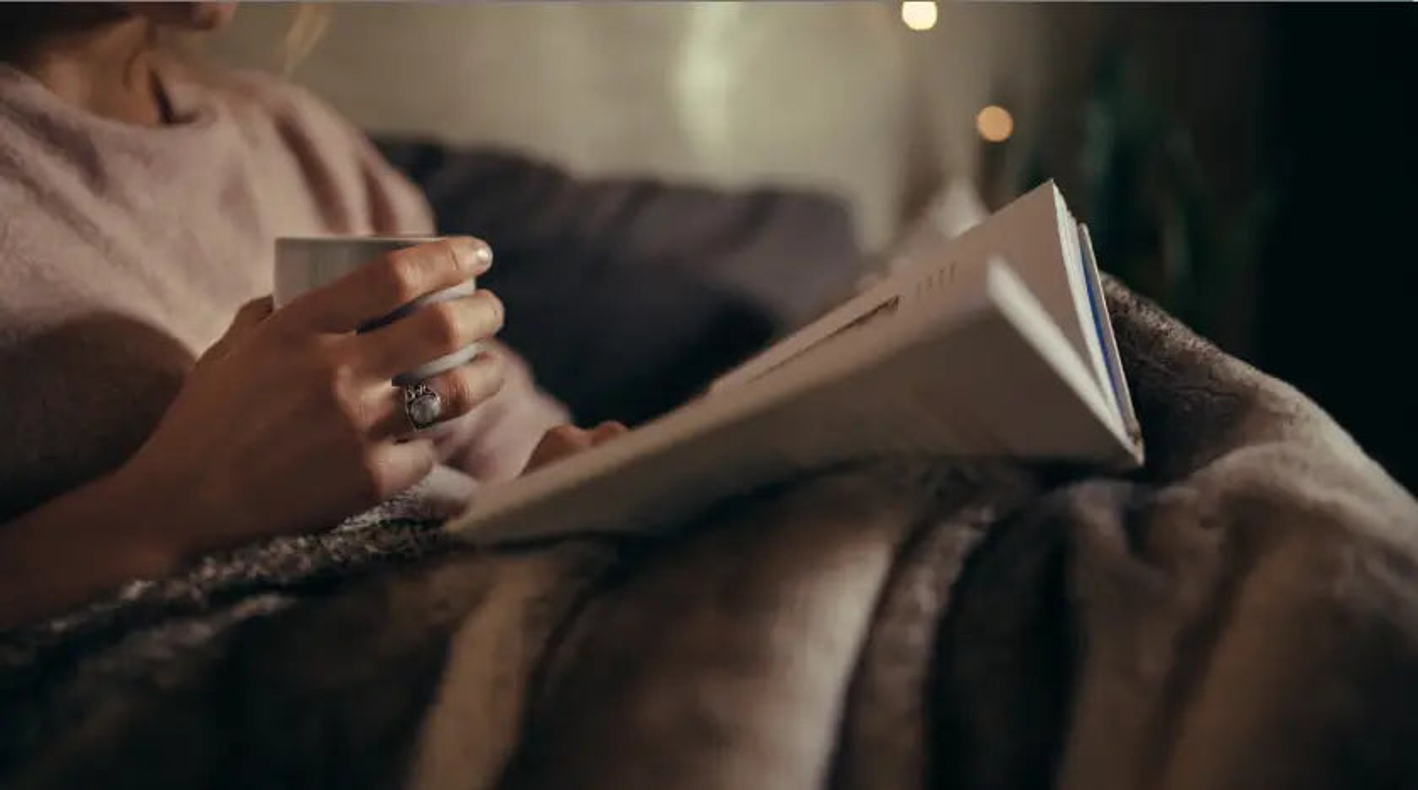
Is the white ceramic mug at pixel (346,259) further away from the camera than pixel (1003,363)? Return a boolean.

True

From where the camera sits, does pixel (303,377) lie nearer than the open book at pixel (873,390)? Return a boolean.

False

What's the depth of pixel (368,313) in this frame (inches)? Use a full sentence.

The distance between the lens and pixel (368,313) is 26.9 inches.

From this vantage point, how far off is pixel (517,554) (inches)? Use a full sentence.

The z-distance from the camera to pixel (517,554) is 24.4 inches.

